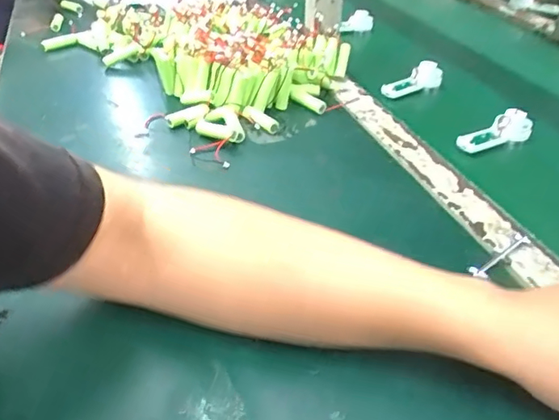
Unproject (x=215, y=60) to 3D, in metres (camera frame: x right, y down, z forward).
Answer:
(-0.074, -0.173, 0.604)

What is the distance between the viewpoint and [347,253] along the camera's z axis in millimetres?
326

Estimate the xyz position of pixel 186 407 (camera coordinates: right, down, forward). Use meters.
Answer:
(-0.054, 0.115, 0.304)

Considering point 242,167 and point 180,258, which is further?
point 242,167

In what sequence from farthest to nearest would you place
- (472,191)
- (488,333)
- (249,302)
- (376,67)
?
1. (376,67)
2. (472,191)
3. (249,302)
4. (488,333)

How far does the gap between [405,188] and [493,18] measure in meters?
0.77

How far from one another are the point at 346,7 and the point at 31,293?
1.09m

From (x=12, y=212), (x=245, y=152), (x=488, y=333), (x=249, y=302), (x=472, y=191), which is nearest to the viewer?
(x=12, y=212)

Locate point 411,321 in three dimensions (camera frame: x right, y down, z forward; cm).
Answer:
(7.7, 6.5, 30.6)

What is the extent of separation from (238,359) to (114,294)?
0.294ft

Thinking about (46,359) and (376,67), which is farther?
(376,67)

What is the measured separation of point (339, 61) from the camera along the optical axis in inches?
28.63

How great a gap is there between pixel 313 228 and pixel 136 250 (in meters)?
0.11

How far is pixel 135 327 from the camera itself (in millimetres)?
356

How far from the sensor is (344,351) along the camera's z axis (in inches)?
13.09

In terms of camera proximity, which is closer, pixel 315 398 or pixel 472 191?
pixel 315 398

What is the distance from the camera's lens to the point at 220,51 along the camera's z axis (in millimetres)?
613

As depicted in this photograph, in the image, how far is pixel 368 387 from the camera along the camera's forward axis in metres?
0.32

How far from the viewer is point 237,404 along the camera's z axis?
0.31 metres

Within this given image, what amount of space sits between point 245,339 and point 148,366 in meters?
0.06

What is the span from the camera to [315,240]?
330mm

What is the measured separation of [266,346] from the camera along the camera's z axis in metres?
0.34

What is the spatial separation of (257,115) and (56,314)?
0.31m
